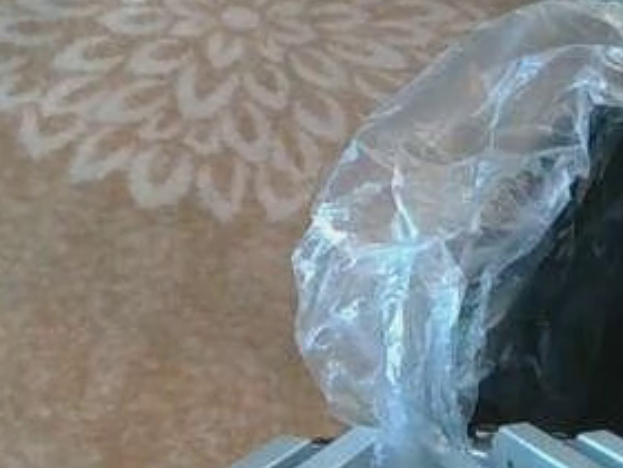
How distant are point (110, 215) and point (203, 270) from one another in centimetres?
7.4

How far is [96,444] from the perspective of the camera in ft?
1.593

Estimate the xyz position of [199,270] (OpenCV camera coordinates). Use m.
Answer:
(-0.071, 0.023, 0.569)

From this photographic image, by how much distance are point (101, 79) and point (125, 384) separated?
261 millimetres

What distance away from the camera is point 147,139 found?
0.636 metres

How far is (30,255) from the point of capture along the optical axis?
1.826 feet

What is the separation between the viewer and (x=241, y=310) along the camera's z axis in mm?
555

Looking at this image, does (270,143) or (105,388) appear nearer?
(105,388)

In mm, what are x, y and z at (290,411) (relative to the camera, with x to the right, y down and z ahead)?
(-12, 103, 516)

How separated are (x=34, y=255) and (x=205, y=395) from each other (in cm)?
14.3

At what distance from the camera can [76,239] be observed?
570 millimetres

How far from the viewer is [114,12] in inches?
28.33

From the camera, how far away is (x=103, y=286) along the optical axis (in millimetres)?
551

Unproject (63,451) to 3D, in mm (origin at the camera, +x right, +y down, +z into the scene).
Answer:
(-131, 116, 480)

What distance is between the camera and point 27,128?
2.046ft

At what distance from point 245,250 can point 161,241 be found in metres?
0.055

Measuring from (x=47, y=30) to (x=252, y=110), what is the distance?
0.173m

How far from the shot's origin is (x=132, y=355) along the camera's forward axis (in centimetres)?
52.3

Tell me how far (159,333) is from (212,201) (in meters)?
0.111
